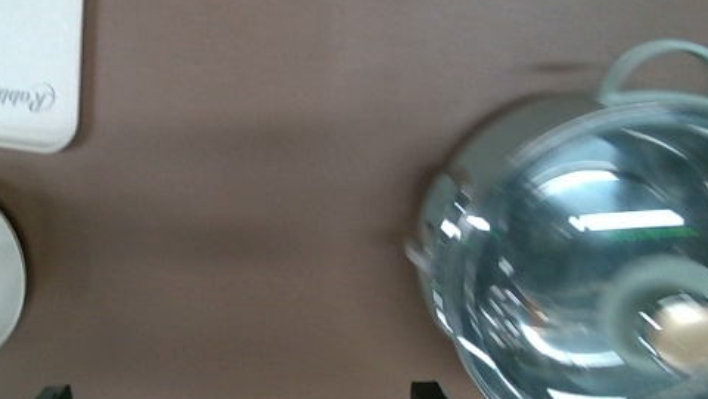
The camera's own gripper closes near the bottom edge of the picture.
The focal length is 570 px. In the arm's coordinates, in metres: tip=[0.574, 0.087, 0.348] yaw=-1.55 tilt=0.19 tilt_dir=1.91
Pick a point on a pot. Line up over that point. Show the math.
Pot: pixel (580, 249)
Spot straight below the gripper: (337, 183)
Offset right in the image ~ 0.193 m
Offset up in the image ~ -0.042 m
Image right, in the arm's axes = (cos(yaw), sin(yaw)) = (cos(-1.55), sin(-1.55)) = (0.021, -1.000)
Image up, in the arm's axes = (-sin(yaw), cos(yaw)) = (1.000, 0.021)
Move = offset right * image right + offset up * image up = 0.193 * (0.021, -1.000) + (-0.042) * (1.000, 0.021) = (-0.038, -0.194) m
New position = tip + move = (0.574, 0.087) + (-0.038, -0.194) = (0.536, -0.107) m
Distance to move = sqrt((-0.038)**2 + (-0.194)**2) = 0.198 m
Lined up to begin with (within 0.02 m)? 0.198 >= 0.02, so no
